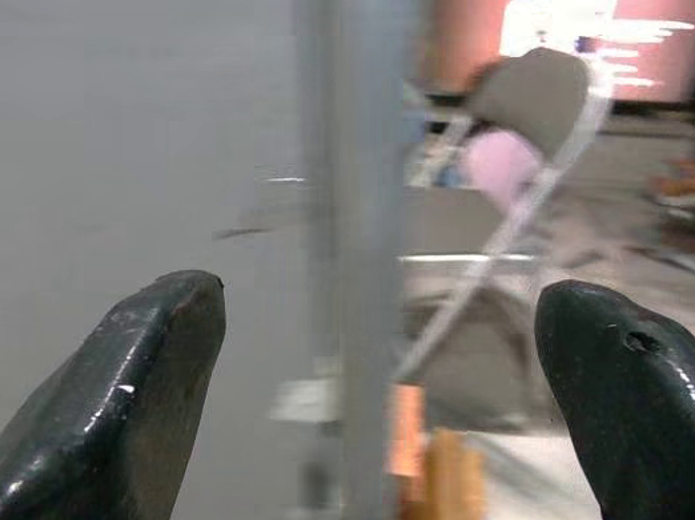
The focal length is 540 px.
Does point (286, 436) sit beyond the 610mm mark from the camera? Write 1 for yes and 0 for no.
0
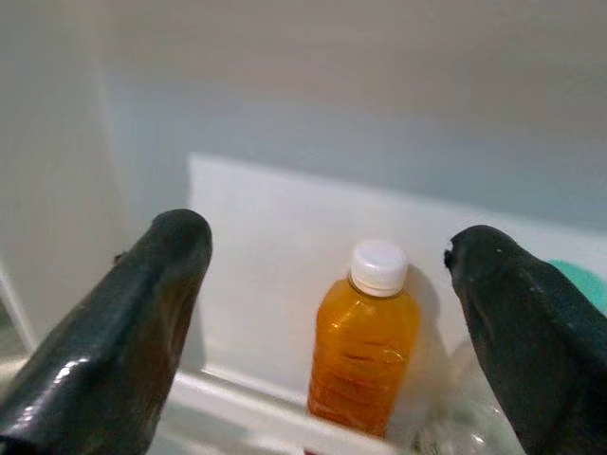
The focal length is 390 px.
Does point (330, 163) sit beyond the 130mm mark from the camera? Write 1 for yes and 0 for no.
1
